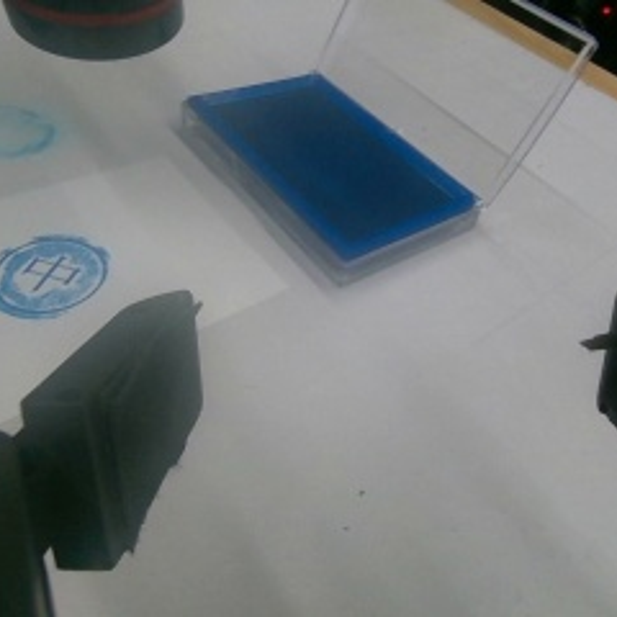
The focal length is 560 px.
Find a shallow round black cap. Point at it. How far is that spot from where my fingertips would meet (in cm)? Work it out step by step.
Where the fingertips would meet: pixel (400, 340), depth ≈ 11.2 cm
Shallow round black cap: pixel (78, 29), depth ≈ 15.7 cm
Forward = object depth − fingertip depth = 15.7 − 11.2 = 4.5 cm
Right of the fingertips ≈ -8.7 cm
Down from the fingertips ≈ -8.5 cm
Total distance = √(forward² + right² + down²) = √(4.5² + (-8.7)² + (-8.5)²) = 13.0 cm
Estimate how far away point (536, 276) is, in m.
0.264
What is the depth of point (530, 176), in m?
0.324
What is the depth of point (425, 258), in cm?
25.7
